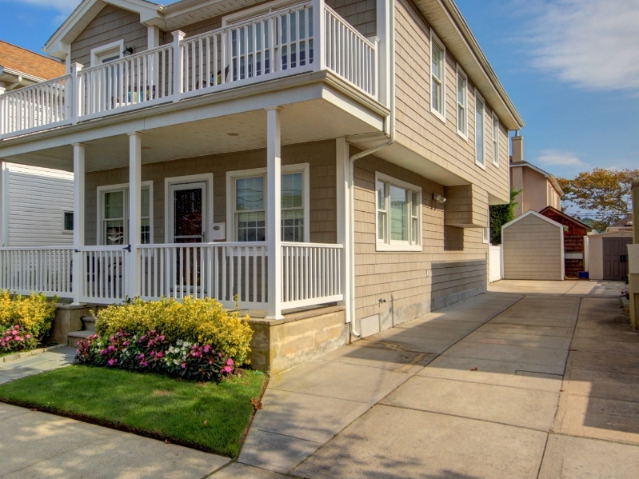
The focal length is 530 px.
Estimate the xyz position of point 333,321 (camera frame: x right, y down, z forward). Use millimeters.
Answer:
(190, 1234, 8135)

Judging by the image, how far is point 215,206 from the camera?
995 cm

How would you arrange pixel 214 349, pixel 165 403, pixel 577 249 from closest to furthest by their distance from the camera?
pixel 165 403
pixel 214 349
pixel 577 249

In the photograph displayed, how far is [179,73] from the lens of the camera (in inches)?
307

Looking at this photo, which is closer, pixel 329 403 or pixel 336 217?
pixel 329 403

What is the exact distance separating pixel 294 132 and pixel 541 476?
232 inches

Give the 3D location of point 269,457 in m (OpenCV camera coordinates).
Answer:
(-0.40, 1.73, 4.21)

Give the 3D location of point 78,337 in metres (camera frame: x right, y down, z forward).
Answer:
(-3.86, 1.56, 8.26)

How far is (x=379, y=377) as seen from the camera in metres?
6.57

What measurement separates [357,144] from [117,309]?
4576mm

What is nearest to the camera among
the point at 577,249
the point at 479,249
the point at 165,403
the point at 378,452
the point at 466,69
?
the point at 378,452

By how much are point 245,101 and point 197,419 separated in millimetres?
4292

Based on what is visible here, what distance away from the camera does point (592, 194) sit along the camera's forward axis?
162ft

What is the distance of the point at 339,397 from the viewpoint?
5772 millimetres

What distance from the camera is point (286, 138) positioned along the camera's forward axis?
344 inches

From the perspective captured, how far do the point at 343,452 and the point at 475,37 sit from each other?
1081cm

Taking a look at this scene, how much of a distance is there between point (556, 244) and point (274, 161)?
19.3 meters

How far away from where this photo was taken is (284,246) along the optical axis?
7145 millimetres

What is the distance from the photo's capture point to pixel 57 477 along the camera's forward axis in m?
3.72

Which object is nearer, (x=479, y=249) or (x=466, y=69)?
(x=466, y=69)

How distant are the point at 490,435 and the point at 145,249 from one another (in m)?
5.70

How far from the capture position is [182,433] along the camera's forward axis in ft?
14.9

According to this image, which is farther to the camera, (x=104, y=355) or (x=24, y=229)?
(x=24, y=229)
